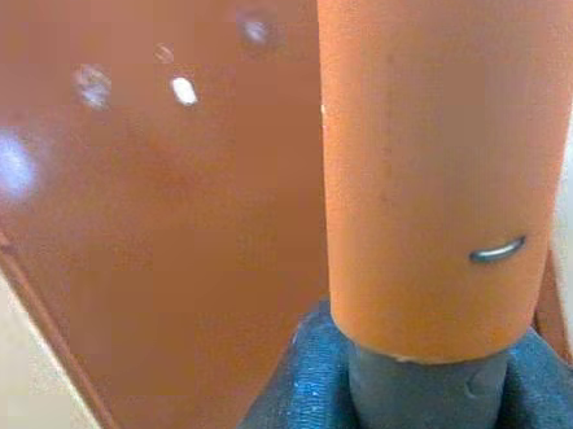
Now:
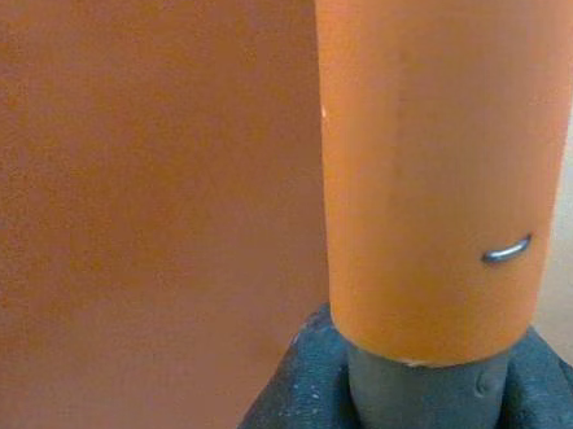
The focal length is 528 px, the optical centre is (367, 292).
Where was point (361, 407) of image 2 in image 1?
on the gripper
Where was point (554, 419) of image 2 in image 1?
on the gripper
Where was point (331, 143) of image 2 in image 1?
on the gripper
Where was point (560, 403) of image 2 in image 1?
on the gripper
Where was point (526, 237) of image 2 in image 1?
on the gripper
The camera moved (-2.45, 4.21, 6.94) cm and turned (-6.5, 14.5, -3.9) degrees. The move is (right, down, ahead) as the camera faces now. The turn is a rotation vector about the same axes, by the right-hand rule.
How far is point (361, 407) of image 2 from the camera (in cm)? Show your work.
In image 1: it moves with the camera, so can't triangulate
Depth ≈ 6.6 cm
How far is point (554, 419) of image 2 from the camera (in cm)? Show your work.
In image 1: it moves with the camera, so can't triangulate
Depth ≈ 6.2 cm
